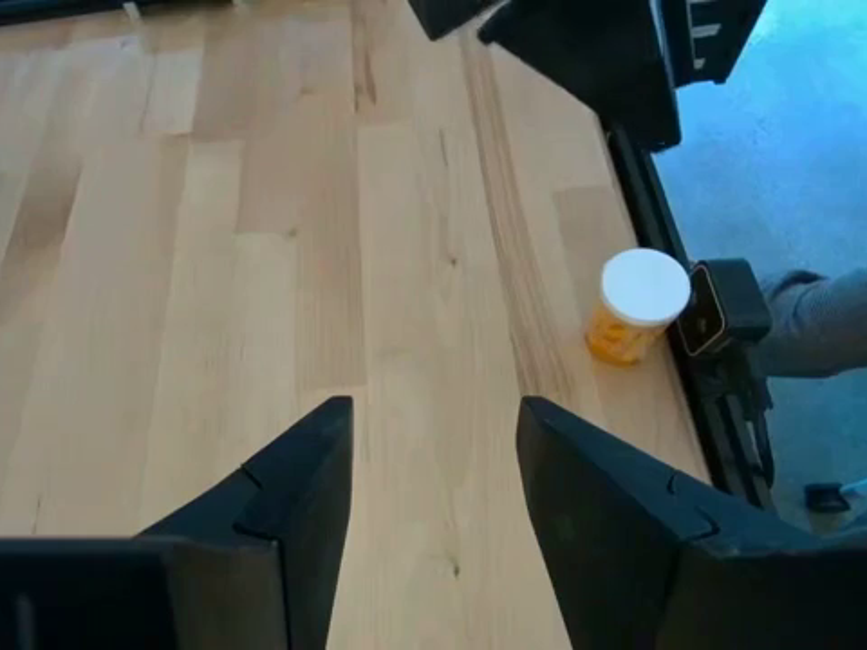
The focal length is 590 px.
Q1. The white cap seen at (647, 287) — how wide is it in reality? Round it.
A1. 4 cm

Q2. What's the distance from my viewpoint to the white cap seen at (647, 287)? Round it.
A2. 31 cm

